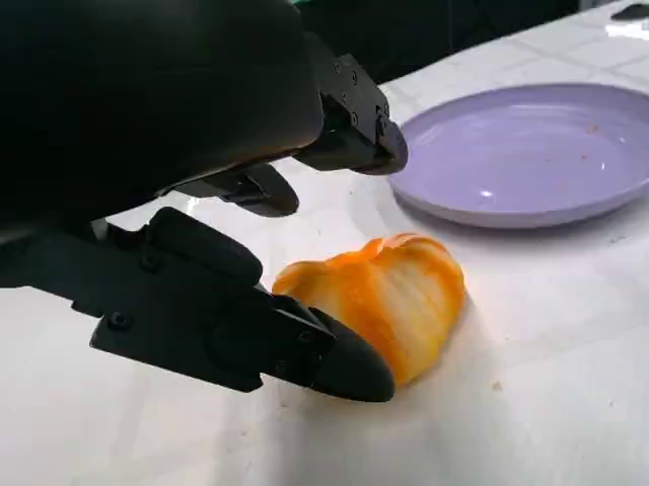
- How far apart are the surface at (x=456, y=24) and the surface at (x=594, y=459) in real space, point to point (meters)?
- 0.851 meters
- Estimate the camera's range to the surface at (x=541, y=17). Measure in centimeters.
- 83.0 centimeters
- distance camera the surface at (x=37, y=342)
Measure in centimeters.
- 28.7 centimeters
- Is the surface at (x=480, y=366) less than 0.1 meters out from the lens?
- Nope
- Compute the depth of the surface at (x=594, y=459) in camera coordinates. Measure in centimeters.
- 14.6 centimeters
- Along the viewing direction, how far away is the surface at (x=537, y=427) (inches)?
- 6.3 inches
